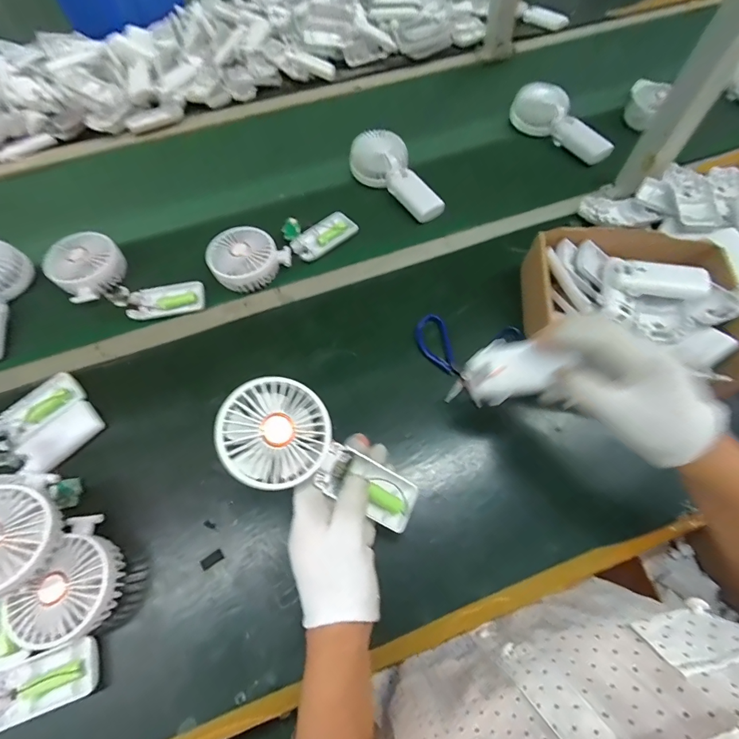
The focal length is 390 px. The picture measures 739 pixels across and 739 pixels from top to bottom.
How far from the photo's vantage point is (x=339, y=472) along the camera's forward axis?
1.086 ft

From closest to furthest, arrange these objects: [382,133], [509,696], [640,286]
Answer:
[509,696] → [640,286] → [382,133]

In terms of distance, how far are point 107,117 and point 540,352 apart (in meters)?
0.813

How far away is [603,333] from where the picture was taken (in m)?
0.305

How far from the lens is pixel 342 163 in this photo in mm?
645

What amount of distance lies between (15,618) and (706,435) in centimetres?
58.3

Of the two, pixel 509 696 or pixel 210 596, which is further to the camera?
pixel 210 596

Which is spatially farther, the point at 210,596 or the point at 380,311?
the point at 380,311

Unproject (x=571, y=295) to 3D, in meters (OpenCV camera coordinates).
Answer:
(0.241, -0.088, 0.465)

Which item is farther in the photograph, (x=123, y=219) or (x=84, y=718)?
(x=123, y=219)

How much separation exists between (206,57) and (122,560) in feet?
2.796

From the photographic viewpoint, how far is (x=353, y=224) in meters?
0.563

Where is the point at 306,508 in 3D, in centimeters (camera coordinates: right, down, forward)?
(-5.2, 11.5, 32.0)

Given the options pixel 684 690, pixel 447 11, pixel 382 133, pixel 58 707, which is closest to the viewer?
pixel 684 690

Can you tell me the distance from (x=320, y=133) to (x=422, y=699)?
2.440 feet

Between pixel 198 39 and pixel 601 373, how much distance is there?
3.041ft

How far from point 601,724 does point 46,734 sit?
42.8 cm

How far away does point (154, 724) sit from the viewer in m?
0.331

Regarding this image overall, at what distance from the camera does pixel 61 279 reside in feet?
1.672

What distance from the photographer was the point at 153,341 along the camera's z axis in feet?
1.550

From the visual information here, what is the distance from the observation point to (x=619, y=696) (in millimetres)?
216

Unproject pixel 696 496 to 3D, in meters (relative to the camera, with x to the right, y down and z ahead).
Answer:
(0.265, 0.103, 0.315)

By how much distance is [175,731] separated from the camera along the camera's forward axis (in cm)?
33.0
